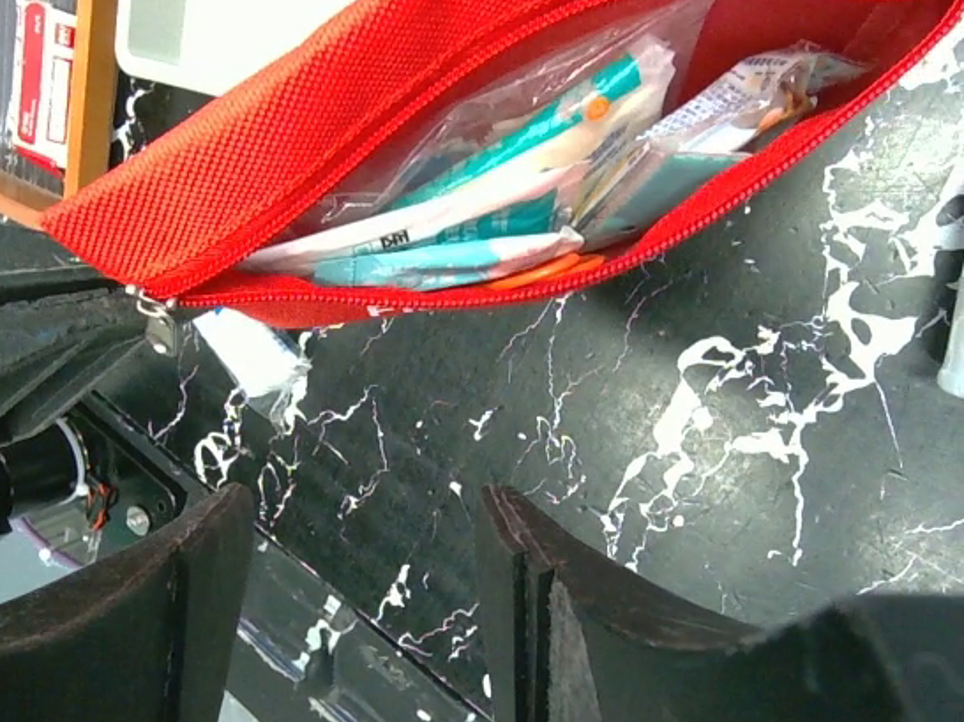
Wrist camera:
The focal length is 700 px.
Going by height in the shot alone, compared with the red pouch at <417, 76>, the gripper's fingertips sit lower.
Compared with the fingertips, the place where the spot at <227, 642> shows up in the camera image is lower.
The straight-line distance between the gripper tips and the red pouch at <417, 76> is 8.4 cm.
